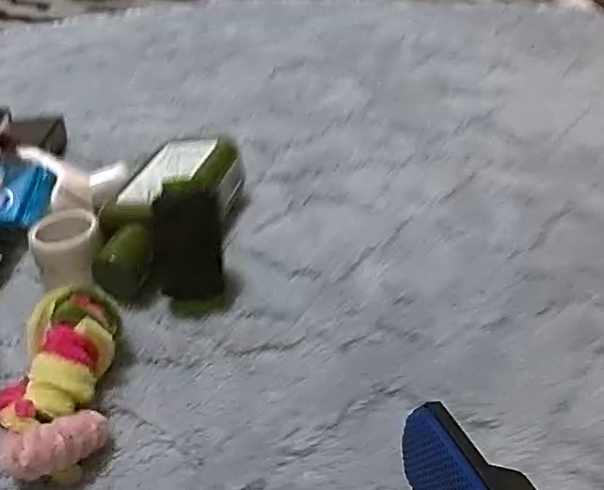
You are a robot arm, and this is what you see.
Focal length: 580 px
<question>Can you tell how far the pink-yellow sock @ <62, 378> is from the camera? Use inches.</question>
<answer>The pink-yellow sock @ <62, 378> sits about 6.9 in away.</answer>
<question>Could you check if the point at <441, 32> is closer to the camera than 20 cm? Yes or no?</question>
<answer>No</answer>
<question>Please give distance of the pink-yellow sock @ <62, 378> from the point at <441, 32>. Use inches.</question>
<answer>Close to 22.2 in.</answer>
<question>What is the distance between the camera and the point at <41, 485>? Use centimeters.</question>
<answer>Depth: 16.4 cm.</answer>
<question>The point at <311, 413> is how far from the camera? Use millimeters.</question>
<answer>I'd say 194 mm.</answer>
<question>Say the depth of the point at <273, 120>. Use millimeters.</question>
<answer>Roughly 389 mm from the viewpoint.</answer>
